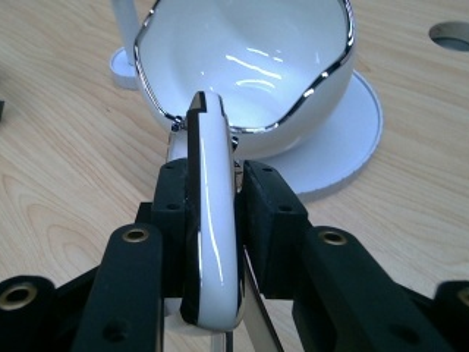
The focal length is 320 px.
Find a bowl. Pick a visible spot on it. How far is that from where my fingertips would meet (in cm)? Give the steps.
Where the fingertips would meet: at (215, 194), depth ~ 11.2 cm
Bowl: at (258, 52), depth ~ 24.4 cm
Forward = object depth - fingertip depth = 24.4 - 11.2 = 13.2 cm
Right of the fingertips ~ 4.4 cm
Down from the fingertips ~ -10.1 cm
Straight-line distance = sqrt(forward**2 + right**2 + down**2) = sqrt(13.2**2 + 4.4**2 + (-10.1)**2) = 17.2 cm
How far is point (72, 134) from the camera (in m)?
0.291
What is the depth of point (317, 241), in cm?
7.0
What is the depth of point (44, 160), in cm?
27.7
